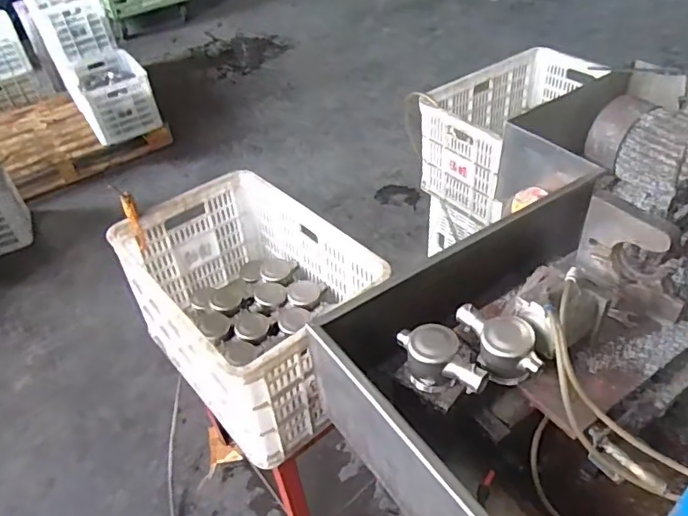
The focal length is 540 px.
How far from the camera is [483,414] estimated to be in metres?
0.830

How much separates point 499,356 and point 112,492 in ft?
4.631

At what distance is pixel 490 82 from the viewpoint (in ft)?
5.609

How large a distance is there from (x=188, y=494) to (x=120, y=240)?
2.886ft

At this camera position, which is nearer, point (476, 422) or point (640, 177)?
point (476, 422)

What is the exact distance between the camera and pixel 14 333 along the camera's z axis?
236.9 centimetres

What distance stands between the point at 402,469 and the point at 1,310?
94.77 inches

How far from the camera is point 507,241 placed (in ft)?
3.394

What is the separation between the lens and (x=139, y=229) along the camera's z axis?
1198 millimetres

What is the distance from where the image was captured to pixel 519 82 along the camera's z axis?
1.783 m

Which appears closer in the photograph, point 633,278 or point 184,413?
point 633,278

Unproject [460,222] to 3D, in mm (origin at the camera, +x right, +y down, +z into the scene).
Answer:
(393, -119, 1815)

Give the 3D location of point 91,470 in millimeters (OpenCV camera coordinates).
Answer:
(-799, 672, 1704)

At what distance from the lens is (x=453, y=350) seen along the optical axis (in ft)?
2.464

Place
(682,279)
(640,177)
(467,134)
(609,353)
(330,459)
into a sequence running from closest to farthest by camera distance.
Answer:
(609,353) < (682,279) < (640,177) < (467,134) < (330,459)

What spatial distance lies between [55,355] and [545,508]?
82.35 inches

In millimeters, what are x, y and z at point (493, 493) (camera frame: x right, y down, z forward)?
(222, 350, 800)

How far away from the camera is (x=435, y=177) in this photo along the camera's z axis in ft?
5.534

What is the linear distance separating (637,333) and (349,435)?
0.476 m

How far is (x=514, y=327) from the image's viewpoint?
0.735 metres

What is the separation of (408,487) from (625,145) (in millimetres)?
753

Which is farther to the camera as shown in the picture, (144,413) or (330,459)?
(144,413)

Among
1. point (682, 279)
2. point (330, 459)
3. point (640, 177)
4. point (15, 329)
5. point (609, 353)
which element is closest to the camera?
point (609, 353)
